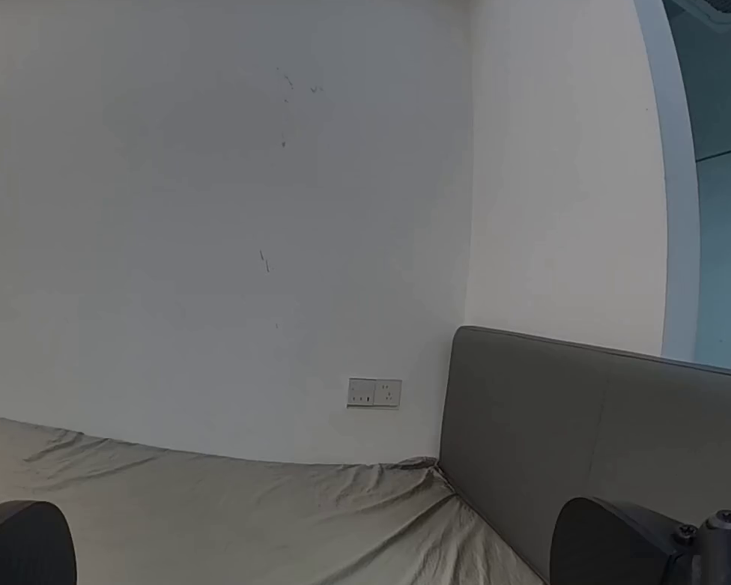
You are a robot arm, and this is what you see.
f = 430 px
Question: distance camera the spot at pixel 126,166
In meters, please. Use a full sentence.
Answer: The camera is separated from the spot at pixel 126,166 by 1.22 m.

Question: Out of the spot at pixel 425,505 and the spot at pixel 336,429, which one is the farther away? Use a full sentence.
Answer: Checking the spot at pixel 425,505 against the spot at pixel 336,429, the farther from the camera turns out to be the spot at pixel 336,429.

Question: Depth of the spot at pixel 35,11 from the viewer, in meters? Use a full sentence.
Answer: Along the camera's viewing axis, the spot at pixel 35,11 is 1.11 m out.

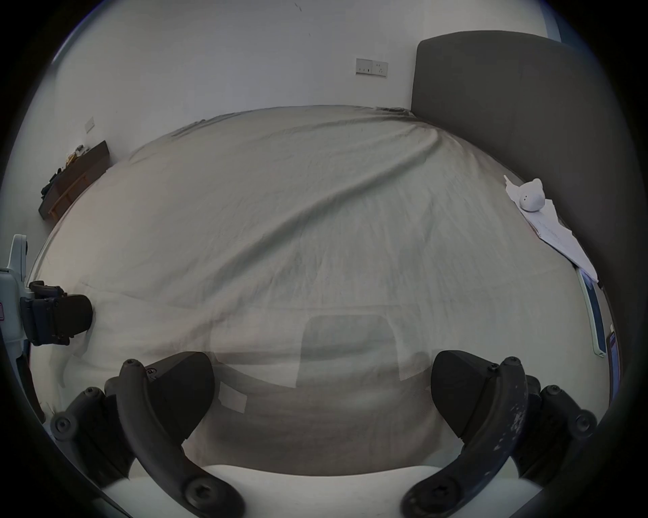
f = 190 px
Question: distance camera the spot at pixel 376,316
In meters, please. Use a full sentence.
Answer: The camera is separated from the spot at pixel 376,316 by 0.11 m.

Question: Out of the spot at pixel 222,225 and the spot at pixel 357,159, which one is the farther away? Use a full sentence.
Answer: Checking the spot at pixel 222,225 against the spot at pixel 357,159, the farther from the camera turns out to be the spot at pixel 357,159.

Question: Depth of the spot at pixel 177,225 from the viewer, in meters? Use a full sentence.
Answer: Along the camera's viewing axis, the spot at pixel 177,225 is 0.17 m out.

